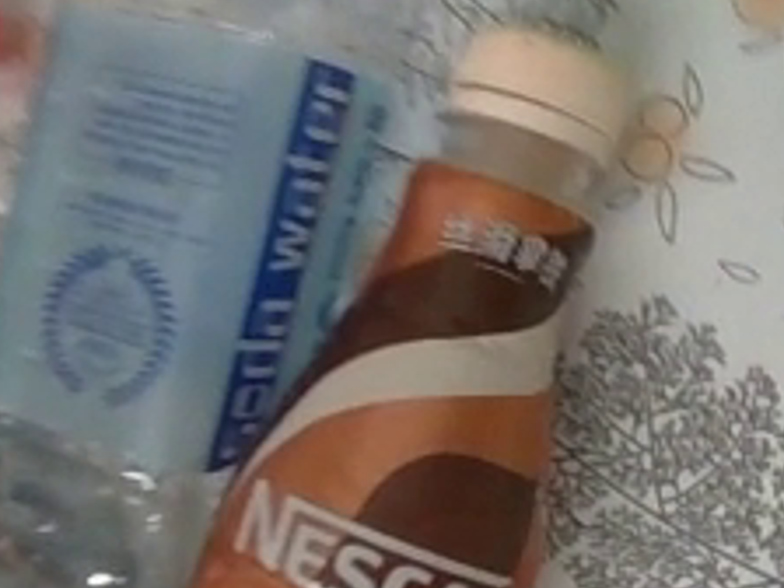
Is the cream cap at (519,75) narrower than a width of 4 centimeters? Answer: yes
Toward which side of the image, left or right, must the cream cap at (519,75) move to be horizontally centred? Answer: left
